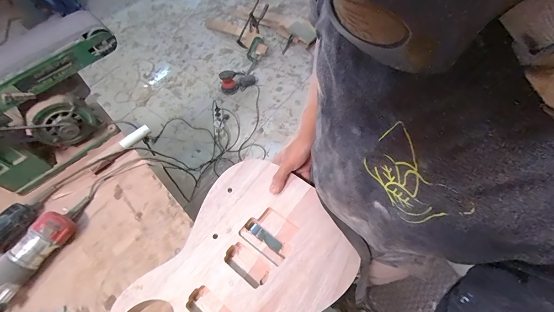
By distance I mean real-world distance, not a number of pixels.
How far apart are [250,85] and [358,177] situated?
165.6 cm

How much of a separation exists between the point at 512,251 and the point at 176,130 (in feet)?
5.673

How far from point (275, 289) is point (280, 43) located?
1971 millimetres

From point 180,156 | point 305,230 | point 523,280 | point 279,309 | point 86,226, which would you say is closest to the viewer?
point 523,280

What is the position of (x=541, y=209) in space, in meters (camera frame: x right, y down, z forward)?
(0.147, 0.030, 0.147)

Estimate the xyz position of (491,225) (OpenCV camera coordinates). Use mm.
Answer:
(140, 46, 173)

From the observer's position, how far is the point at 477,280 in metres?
0.195

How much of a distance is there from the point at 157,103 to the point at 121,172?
4.002 feet

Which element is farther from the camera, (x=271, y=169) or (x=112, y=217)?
(x=112, y=217)

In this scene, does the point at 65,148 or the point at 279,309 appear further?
the point at 65,148

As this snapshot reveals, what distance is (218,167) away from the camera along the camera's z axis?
1569mm

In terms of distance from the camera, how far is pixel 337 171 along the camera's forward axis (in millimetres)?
371

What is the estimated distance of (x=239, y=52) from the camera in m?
2.073

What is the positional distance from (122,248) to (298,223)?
46.6 cm

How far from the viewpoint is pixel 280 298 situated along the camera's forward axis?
1.393ft

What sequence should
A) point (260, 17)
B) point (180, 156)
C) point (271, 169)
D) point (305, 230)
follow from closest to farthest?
point (305, 230) < point (271, 169) < point (180, 156) < point (260, 17)

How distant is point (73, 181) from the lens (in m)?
0.718

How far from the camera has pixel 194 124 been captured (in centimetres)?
173.1

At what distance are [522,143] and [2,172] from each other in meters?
0.937

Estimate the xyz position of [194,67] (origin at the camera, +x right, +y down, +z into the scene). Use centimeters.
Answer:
(-62.1, -66.6, 200.9)

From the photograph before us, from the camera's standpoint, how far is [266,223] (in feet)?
1.625

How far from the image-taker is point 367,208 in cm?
33.8

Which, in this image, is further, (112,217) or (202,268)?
(112,217)
